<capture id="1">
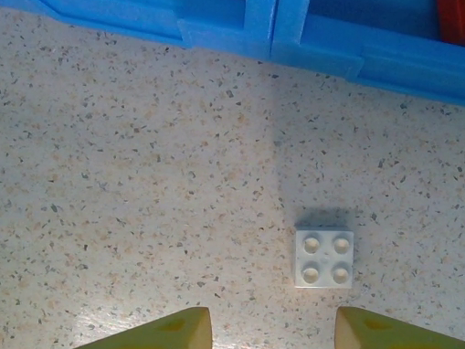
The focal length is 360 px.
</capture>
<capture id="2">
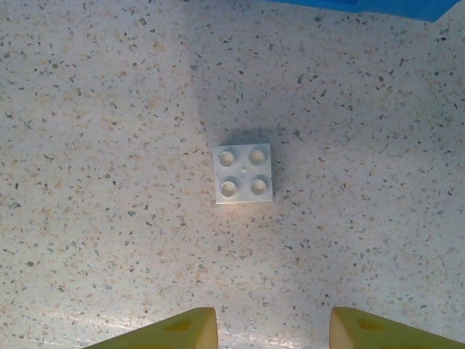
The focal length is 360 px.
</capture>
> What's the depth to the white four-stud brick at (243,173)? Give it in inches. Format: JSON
{"estimate_in": 7.6}
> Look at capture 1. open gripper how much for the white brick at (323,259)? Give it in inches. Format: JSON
{"estimate_in": 1.3}
